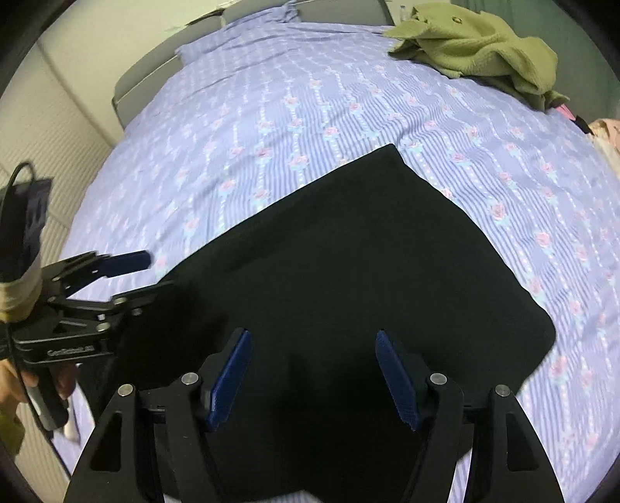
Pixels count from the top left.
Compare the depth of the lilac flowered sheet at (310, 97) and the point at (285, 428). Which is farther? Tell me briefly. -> I think the lilac flowered sheet at (310, 97).
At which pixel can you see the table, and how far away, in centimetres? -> I can't spot any table.
